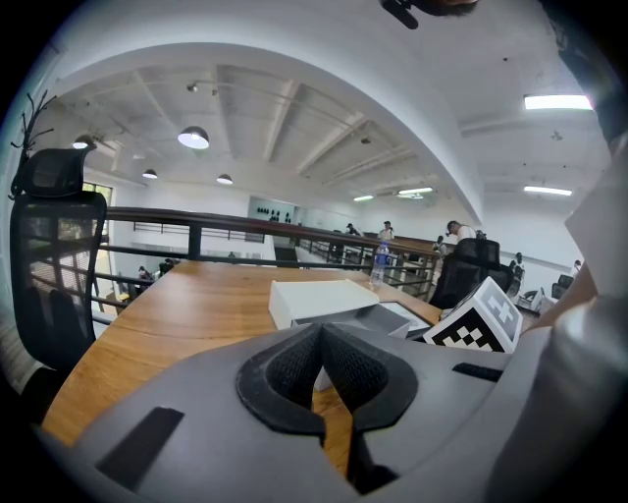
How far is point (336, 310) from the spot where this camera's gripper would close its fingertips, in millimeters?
204

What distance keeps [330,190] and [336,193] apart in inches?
11.84

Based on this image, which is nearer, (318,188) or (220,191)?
(220,191)

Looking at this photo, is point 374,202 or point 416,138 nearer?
point 416,138

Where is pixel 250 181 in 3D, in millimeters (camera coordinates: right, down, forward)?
(-2624, -2692, 5186)

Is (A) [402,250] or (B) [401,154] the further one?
(B) [401,154]

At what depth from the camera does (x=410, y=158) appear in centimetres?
331.0

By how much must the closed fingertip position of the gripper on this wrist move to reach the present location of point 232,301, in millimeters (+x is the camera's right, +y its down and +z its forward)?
(-239, 84, 244)

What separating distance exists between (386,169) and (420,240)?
288.2cm

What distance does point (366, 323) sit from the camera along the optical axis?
35.7 centimetres

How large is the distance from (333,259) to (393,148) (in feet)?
11.70

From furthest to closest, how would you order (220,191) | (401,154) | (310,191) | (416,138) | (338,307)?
(310,191), (220,191), (401,154), (416,138), (338,307)

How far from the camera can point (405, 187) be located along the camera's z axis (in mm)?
4667

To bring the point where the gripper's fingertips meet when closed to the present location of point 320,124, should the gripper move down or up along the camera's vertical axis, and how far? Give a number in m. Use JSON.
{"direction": "up", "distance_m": 3.312}

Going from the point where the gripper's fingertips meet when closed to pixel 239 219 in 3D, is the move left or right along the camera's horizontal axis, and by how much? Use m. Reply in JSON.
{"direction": "left", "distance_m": 0.426}

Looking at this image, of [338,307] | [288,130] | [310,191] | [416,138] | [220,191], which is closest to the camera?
[338,307]

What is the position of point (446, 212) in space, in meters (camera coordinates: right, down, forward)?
(4.572, -1.324, 4.176)

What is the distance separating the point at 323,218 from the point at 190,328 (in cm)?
623.5

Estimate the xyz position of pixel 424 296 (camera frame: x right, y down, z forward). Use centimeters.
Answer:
(157.3, 68.4, 185.8)

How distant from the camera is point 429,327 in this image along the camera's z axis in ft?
1.15

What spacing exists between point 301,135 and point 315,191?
8.705 ft

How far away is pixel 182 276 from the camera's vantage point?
0.40 m

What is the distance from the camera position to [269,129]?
349.0cm

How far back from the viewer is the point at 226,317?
28.3 centimetres

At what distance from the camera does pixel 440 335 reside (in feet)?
0.35

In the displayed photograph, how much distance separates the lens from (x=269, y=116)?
296.9cm

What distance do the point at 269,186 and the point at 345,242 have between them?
18.164 ft
